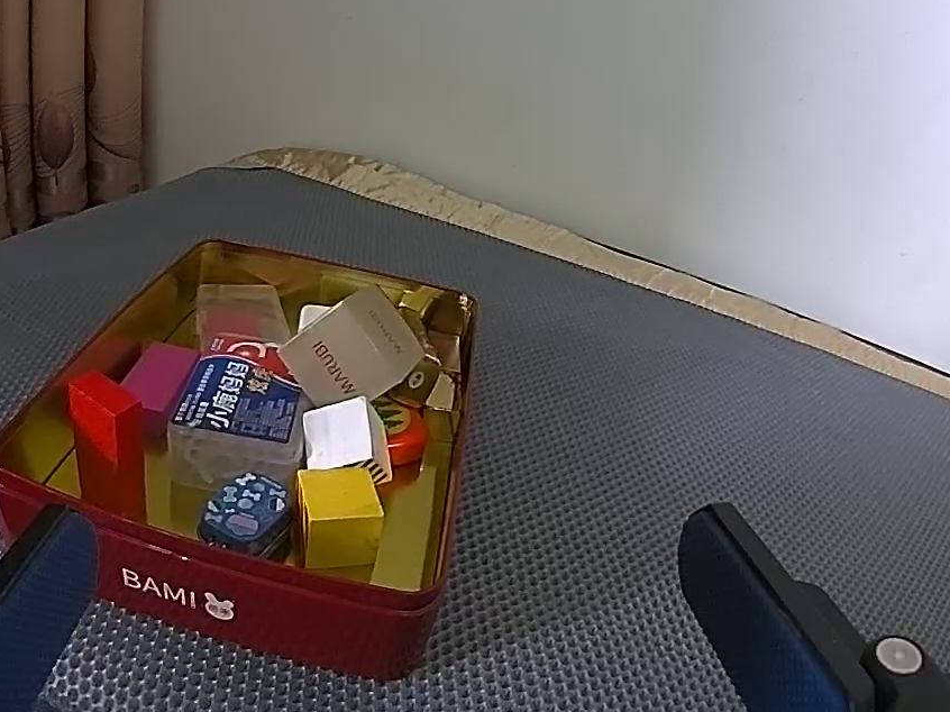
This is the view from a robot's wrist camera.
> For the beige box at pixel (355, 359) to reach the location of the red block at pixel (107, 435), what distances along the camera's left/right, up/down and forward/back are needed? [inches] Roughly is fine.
left: 4 / down: 1 / back: 2
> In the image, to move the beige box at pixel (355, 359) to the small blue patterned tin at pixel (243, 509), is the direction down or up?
down
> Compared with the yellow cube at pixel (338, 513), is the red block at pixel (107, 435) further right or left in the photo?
left
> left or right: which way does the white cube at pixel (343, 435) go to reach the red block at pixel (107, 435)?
left
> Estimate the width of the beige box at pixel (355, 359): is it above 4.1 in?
no
